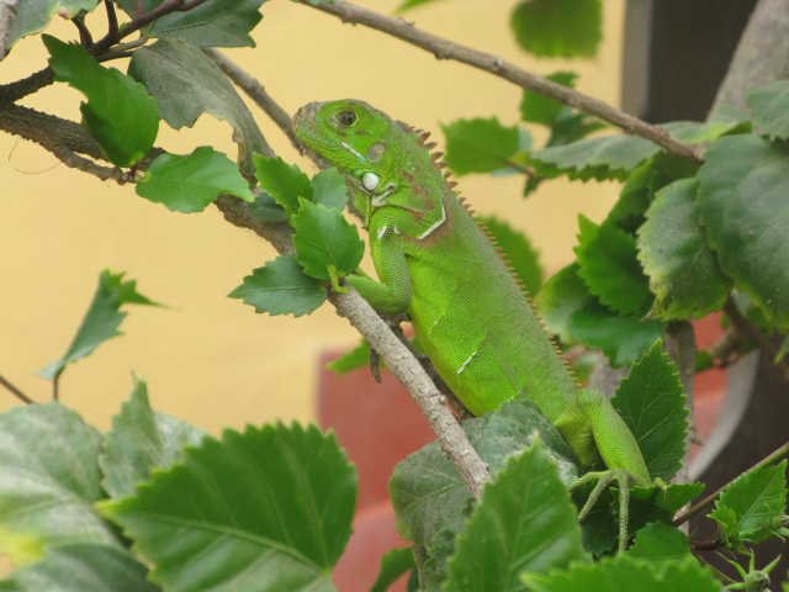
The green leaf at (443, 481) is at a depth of 41 cm.
